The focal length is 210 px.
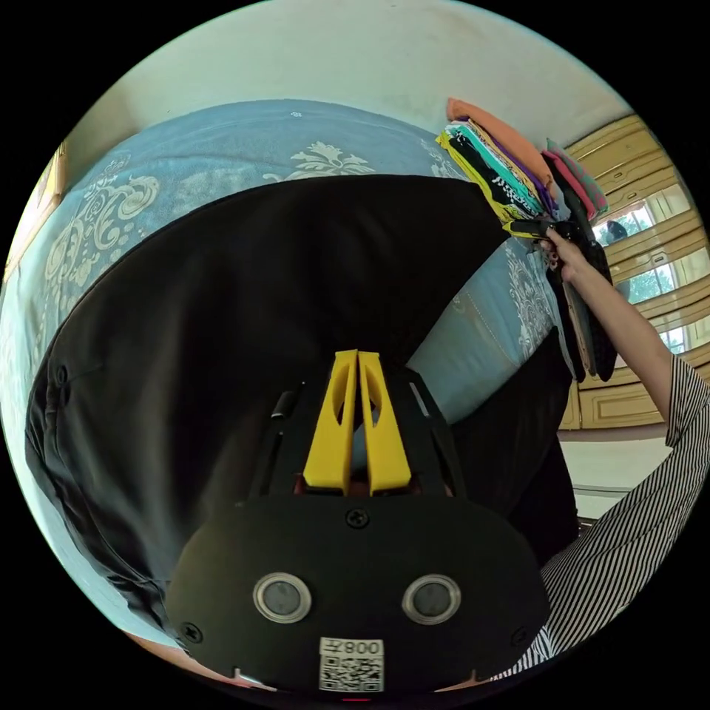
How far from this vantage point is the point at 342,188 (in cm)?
23.4

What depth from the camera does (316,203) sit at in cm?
21.4

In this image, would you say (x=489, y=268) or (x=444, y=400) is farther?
(x=489, y=268)

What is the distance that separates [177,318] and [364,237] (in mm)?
221

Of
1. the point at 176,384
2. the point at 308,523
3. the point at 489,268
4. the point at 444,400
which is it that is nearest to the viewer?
the point at 308,523

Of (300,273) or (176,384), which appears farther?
(300,273)

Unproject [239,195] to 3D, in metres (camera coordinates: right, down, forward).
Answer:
(-0.142, -0.200, 0.179)

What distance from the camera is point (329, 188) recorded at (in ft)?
0.738

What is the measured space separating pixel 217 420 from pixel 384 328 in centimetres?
18.4

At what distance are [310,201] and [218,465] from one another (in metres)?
0.296

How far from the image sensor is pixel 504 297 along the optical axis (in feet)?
1.188

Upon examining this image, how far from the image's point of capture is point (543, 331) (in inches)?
17.17

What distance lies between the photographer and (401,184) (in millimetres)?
287

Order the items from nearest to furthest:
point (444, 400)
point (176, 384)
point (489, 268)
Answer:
point (176, 384) → point (444, 400) → point (489, 268)

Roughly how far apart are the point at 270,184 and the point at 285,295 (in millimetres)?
173

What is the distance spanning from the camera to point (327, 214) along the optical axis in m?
0.217

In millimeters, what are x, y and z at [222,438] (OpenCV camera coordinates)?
(-107, 61, 139)

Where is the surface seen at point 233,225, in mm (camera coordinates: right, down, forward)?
(-134, -147, 173)

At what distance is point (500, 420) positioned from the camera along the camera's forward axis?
0.279m

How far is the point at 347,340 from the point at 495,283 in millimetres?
359

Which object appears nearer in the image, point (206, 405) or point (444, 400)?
point (206, 405)

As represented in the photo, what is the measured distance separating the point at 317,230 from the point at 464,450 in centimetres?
32.7

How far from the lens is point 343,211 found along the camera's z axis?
0.739 ft
